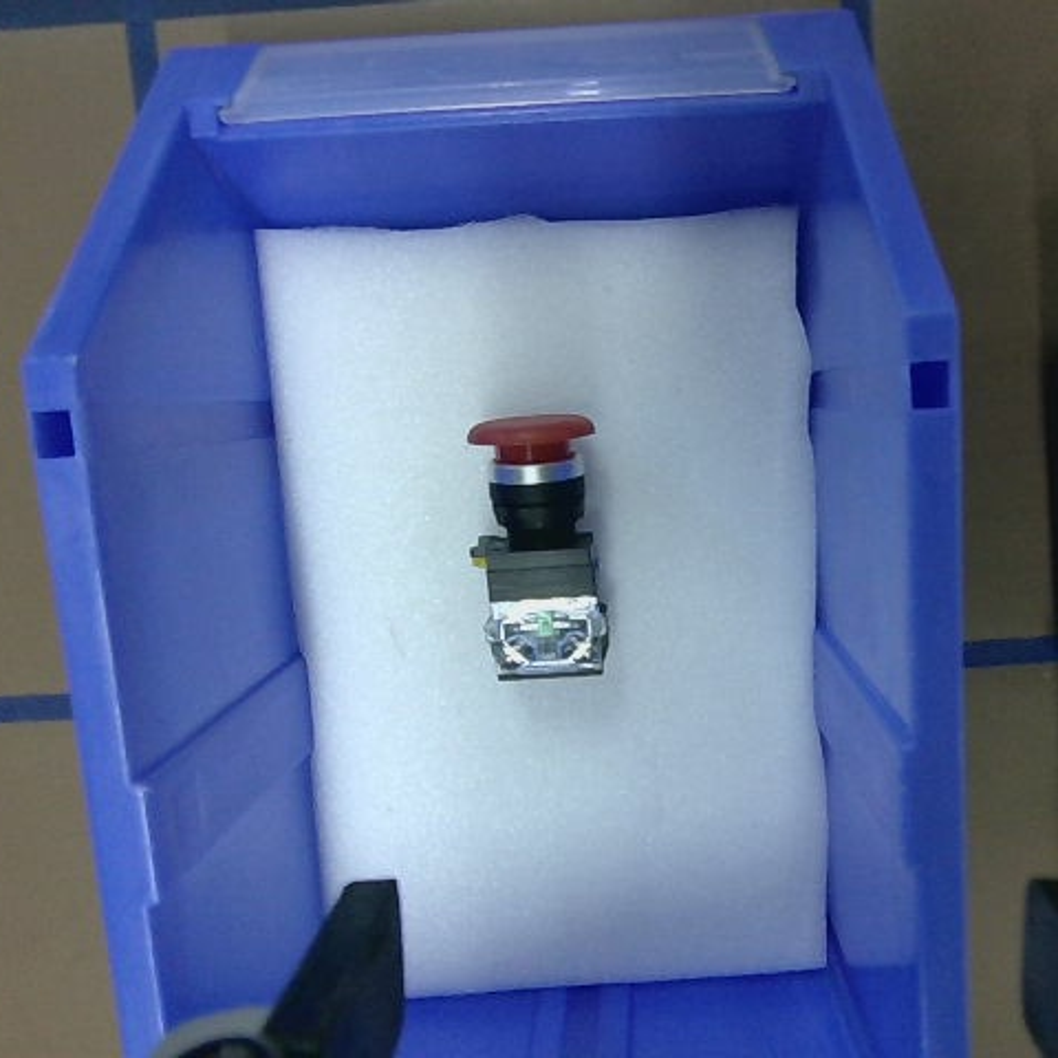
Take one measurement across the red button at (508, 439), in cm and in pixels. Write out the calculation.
Actual span ≈ 3.0 cm
Endpoints: (468, 439), (571, 439)
Span in the image = 571 - 468 = 103 px
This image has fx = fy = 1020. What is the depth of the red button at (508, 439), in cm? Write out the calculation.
Depth = focal length × actual span / span in the image = 1020 × 3.0 / 103 = 29.7 cm
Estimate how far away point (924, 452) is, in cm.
22.2
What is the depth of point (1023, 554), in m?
0.366
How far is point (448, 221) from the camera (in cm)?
32.0
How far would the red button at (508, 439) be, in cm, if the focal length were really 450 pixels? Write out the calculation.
Depth = focal length × actual span / span in the image = 450 × 3.0 / 103 = 13.1 cm
